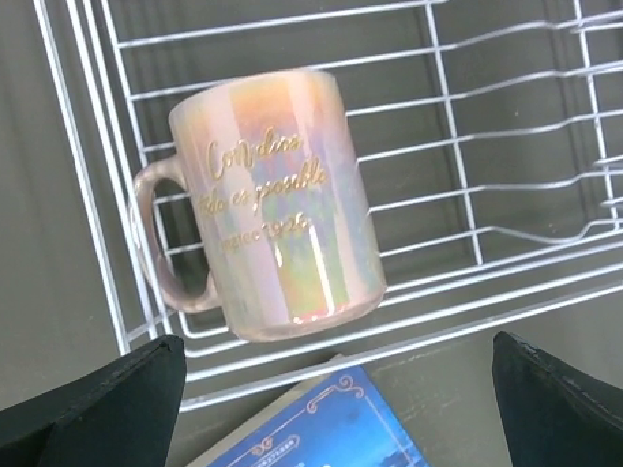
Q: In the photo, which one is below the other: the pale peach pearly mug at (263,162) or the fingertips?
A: The fingertips.
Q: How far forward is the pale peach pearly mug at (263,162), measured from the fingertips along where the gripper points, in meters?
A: 0.11 meters.
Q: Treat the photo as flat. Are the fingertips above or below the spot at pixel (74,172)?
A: Below.
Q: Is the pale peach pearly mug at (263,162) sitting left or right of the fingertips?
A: Left.
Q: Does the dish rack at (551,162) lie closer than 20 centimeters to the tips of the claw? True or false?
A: False.
